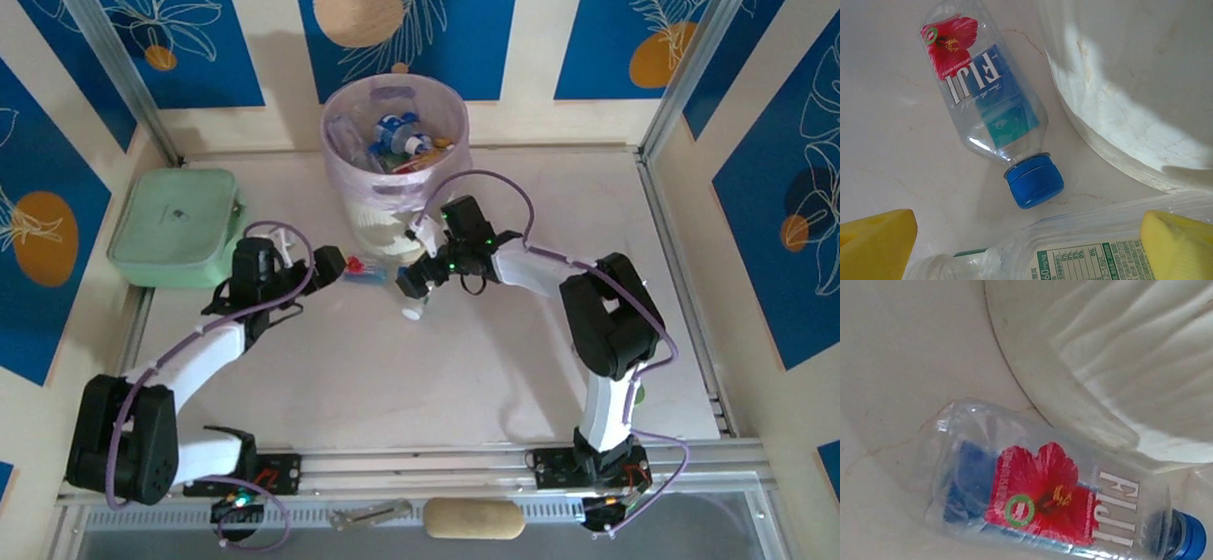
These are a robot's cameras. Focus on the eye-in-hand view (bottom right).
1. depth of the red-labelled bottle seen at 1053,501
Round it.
About 0.18 m
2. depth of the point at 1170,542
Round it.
About 0.23 m
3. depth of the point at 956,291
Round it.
About 0.26 m
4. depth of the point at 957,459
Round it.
About 0.17 m
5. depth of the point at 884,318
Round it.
About 0.23 m
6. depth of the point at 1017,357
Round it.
About 0.24 m
